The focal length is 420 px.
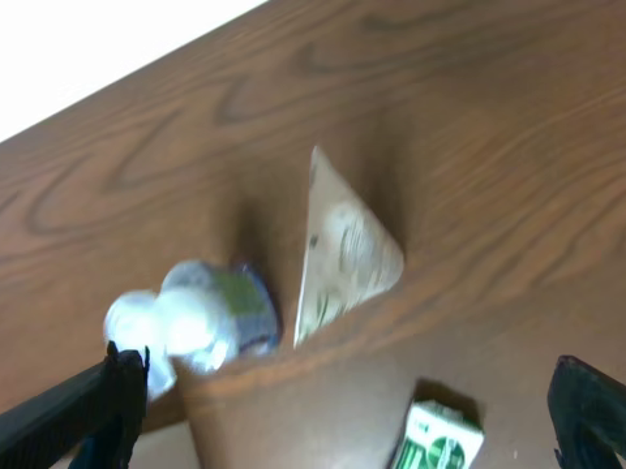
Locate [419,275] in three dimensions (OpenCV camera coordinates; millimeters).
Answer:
(91, 35, 354)

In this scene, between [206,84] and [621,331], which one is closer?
[621,331]

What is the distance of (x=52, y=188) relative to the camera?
471mm

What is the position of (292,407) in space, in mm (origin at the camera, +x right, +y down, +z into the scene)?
(-17, 151, 372)

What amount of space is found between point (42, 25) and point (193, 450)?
389 mm

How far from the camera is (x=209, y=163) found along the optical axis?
0.422 metres

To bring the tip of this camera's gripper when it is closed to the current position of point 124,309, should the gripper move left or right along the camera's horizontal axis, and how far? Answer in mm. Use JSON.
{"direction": "left", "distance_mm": 109}

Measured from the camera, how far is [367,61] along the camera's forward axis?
389 mm

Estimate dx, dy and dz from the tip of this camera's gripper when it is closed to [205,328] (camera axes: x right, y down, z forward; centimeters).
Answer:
(-7.4, 2.5, 17.7)

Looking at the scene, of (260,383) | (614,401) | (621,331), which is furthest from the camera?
(260,383)

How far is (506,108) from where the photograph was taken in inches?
13.73

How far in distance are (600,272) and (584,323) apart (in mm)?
42

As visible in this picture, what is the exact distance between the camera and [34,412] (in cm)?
7.0

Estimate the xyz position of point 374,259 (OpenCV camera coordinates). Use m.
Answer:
(0.035, 0.014, 0.236)

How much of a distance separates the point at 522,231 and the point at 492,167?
59mm

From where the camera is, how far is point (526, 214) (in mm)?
335

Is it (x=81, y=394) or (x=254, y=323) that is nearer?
(x=81, y=394)

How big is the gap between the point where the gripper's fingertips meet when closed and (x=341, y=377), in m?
0.283

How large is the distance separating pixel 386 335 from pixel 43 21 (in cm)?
38.8

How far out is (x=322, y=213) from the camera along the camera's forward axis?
7.30 inches

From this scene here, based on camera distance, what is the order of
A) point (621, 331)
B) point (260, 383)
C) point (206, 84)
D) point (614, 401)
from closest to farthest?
point (614, 401) → point (621, 331) → point (260, 383) → point (206, 84)

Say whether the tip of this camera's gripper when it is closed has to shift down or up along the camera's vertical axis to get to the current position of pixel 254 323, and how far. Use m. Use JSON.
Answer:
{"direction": "down", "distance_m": 0.033}

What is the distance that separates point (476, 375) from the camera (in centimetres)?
33.2

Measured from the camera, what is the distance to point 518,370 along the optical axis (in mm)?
323

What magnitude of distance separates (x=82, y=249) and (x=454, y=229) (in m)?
0.370

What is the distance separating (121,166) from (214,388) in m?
0.243

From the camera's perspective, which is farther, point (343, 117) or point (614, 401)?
point (343, 117)
